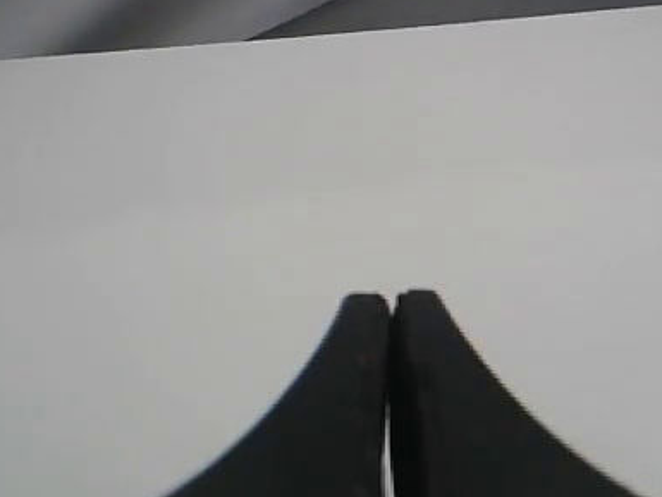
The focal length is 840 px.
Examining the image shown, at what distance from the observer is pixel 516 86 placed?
21.96 inches

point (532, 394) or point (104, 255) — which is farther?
point (104, 255)

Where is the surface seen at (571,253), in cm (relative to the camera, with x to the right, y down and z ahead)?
(11.9, 0.3, 41.4)

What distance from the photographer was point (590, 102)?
1.744 feet

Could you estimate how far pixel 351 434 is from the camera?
81 millimetres

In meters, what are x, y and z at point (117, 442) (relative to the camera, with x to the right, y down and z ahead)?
(-0.084, 0.076, 0.354)

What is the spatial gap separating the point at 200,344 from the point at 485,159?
7.99 inches

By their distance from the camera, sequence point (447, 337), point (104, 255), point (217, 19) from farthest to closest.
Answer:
point (217, 19) → point (104, 255) → point (447, 337)

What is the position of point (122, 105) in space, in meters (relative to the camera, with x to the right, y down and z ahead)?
(-0.143, -0.099, 0.589)

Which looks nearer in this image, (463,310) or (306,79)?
(463,310)

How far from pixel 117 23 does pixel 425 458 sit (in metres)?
0.88

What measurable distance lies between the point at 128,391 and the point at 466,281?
6.29 inches

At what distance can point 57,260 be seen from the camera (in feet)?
1.50

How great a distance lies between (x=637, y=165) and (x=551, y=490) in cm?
43.4

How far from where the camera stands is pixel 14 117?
592 mm

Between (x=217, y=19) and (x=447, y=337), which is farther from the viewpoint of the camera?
(x=217, y=19)

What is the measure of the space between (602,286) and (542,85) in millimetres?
206

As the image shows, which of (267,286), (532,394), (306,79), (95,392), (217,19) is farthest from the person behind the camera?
(217,19)

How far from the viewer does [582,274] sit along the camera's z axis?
0.40 metres

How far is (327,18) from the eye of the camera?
0.92 metres

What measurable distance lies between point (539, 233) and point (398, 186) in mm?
87

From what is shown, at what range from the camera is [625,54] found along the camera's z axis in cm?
58.0

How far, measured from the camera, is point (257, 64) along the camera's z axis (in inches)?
24.45
